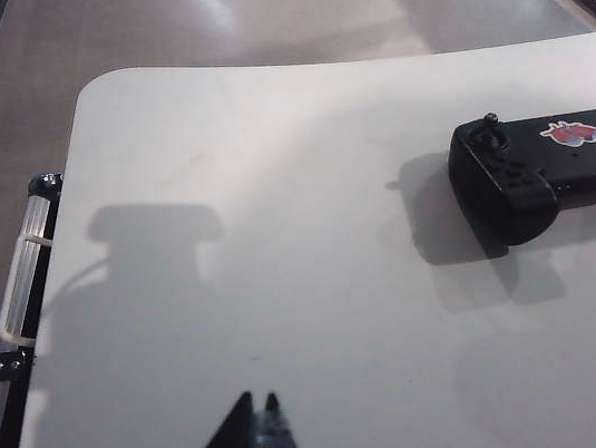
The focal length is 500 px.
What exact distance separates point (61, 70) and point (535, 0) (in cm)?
182.8

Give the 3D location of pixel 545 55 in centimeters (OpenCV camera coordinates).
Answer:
(25.6, -17.5, 51.7)

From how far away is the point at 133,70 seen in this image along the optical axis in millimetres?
497

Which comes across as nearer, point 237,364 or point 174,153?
point 237,364

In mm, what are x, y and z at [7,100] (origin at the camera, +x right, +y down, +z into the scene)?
(-936, -397, 1641)

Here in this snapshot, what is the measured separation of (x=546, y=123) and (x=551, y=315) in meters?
0.169

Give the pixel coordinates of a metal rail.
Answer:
(18,288)

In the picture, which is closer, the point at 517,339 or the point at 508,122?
the point at 517,339

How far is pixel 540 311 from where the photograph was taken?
328 millimetres

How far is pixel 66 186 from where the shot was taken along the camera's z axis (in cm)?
39.7

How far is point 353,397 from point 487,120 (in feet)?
0.740

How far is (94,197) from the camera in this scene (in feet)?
1.280

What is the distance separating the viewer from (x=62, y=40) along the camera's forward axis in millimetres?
1870

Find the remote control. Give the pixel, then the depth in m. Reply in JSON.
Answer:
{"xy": [547, 169], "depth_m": 0.366}

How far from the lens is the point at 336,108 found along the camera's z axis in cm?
46.1

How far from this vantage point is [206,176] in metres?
0.405

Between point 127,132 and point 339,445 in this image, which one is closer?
point 339,445

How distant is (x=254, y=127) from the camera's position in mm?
444

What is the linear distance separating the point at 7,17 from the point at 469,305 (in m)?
2.248
